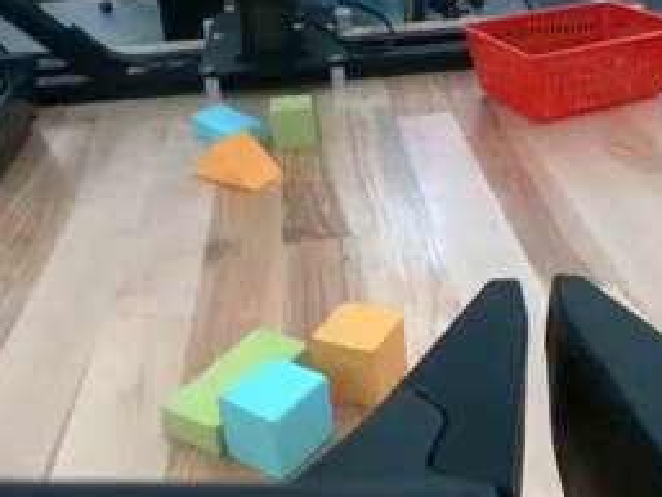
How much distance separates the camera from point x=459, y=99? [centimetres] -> ~67.6 cm
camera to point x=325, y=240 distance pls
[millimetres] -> ~491 mm
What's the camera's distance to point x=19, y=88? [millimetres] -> ~655 mm
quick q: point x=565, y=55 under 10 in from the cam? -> no
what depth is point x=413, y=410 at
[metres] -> ~0.071 m
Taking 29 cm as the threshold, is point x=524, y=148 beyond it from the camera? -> yes
